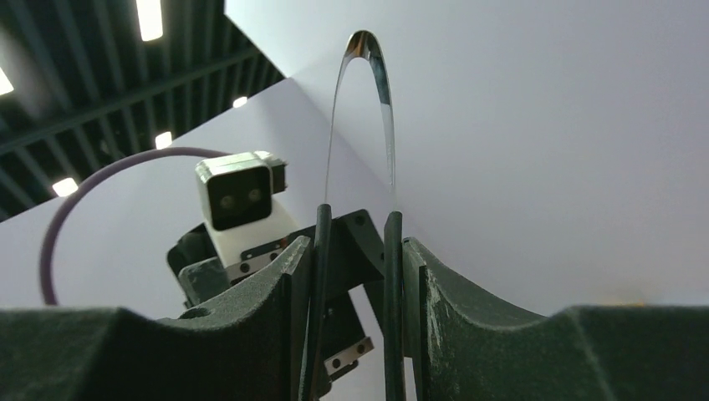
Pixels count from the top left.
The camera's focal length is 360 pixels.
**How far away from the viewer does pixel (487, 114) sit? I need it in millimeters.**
696 mm

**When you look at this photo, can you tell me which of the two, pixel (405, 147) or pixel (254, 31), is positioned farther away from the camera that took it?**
pixel (254, 31)

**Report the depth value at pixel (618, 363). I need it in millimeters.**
31 mm

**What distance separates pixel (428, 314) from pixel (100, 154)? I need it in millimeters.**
3708 mm

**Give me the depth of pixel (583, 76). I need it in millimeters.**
548 mm

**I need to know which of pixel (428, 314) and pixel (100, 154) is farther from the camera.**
pixel (100, 154)

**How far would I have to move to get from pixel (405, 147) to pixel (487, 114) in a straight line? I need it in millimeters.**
249 mm

